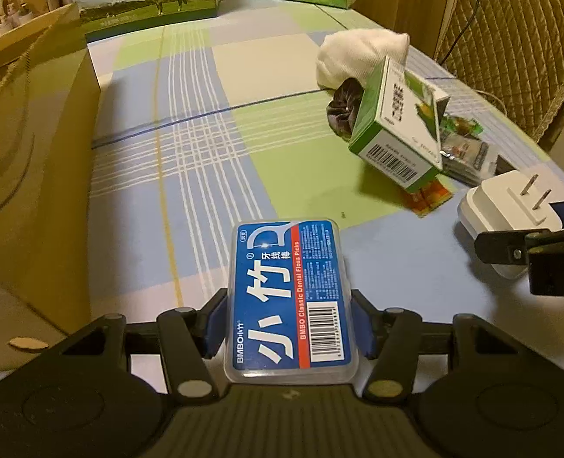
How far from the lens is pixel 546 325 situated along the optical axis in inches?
6.32

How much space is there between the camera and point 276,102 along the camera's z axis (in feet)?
1.02

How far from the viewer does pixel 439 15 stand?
0.76 m

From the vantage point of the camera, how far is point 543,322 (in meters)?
0.16

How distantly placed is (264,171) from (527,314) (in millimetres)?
223

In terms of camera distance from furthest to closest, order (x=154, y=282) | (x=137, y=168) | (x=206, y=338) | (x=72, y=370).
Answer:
1. (x=137, y=168)
2. (x=154, y=282)
3. (x=206, y=338)
4. (x=72, y=370)

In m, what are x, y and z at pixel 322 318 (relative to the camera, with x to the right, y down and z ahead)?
(0.016, 0.037, 0.129)

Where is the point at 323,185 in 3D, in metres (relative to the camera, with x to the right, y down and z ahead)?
(0.031, -0.033, 0.242)

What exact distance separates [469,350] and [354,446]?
42mm

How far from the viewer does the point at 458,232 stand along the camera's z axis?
0.694 feet

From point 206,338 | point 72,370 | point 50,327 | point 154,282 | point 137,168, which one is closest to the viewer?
point 72,370

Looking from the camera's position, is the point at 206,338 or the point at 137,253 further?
the point at 137,253

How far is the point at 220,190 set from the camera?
0.789 ft

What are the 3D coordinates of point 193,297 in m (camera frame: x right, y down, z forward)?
(-0.053, 0.041, 0.187)

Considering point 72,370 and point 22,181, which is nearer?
point 72,370

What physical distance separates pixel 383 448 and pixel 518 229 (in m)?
0.17

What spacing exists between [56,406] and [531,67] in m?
0.88

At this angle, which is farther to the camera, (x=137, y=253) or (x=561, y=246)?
(x=137, y=253)

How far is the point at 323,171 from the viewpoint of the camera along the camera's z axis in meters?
0.25

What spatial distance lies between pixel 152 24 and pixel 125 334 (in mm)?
592

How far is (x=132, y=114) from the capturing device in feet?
1.01

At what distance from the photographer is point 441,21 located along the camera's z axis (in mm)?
773

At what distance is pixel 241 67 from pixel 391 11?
645 mm
